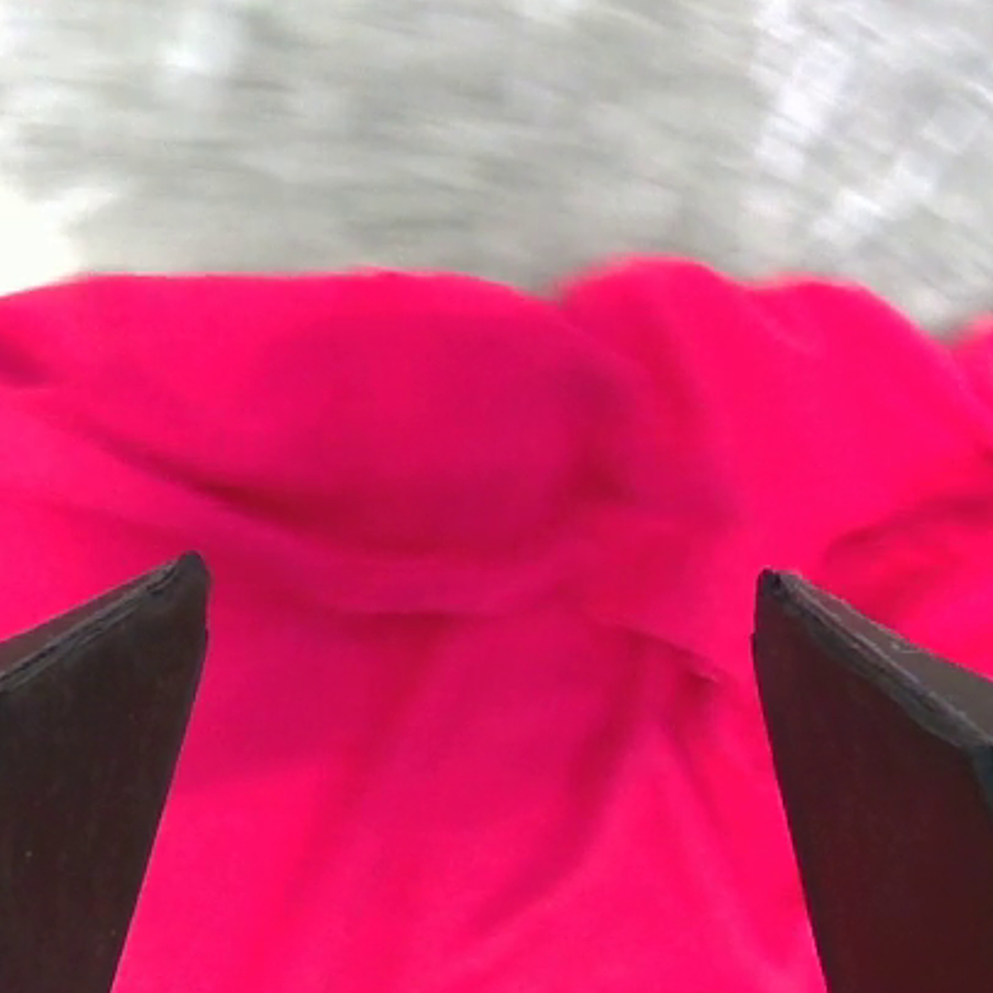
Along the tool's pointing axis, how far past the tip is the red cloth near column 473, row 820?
0.9 centimetres from the fingertips.
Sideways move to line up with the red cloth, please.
From here, 0.5 centimetres to the left.
